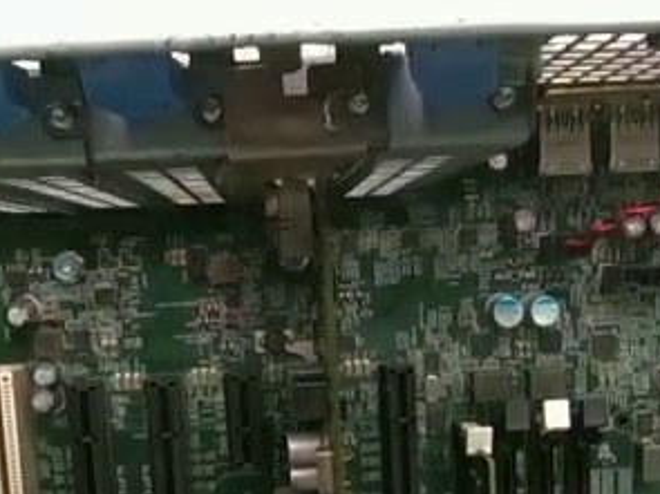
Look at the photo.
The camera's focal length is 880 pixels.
Need depth of the point at 61,16 from the camera. A rough figure will do. -> Roughly 83 millimeters from the viewpoint.
What's the distance between the point at 569,110 and the point at 468,383? A rough figure will do. -> I get 74 millimeters.
Depth check: is the point at 569,110 in front of the point at 79,27 from the camera's point of view? Yes or no? -> no
